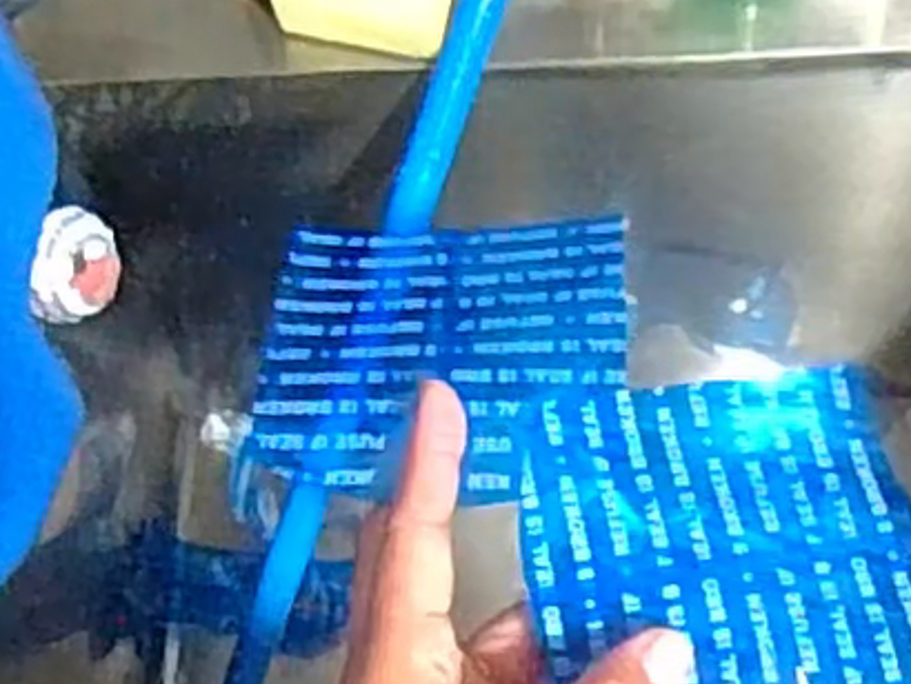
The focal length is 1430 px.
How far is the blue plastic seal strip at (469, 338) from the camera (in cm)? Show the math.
Endpoints: (257, 361), (626, 359)
Actual size ≈ 10.1 cm
Size in pixels = sqrt((626 - 257)^2 + (361 - 359)^2) = 369 px
Depth = focal length * actual size / size in pixels = 1430 * 10.1 / 369 = 39.1 cm
